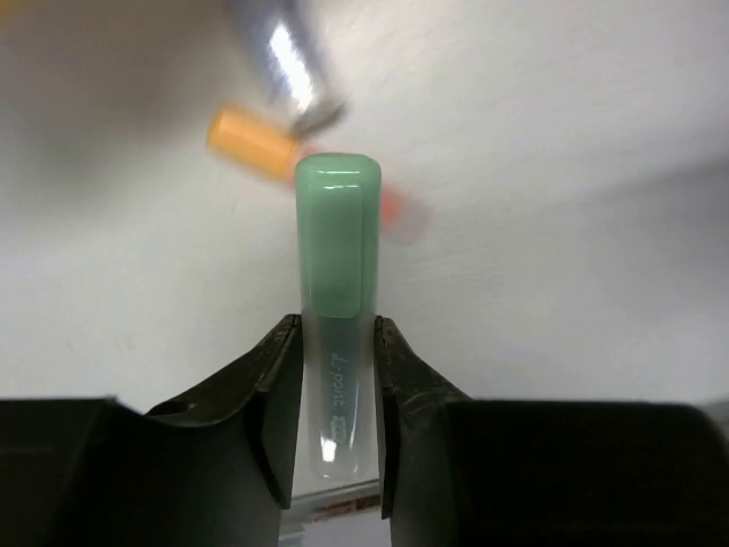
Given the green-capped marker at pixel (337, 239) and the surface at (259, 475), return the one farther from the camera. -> green-capped marker at pixel (337, 239)
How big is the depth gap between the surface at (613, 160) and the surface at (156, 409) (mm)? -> 148
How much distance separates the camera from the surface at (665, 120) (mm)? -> 216
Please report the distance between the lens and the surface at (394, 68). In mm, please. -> 209
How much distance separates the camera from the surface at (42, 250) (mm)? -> 235
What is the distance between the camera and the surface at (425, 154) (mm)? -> 221
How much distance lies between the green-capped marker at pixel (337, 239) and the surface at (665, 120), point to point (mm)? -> 193
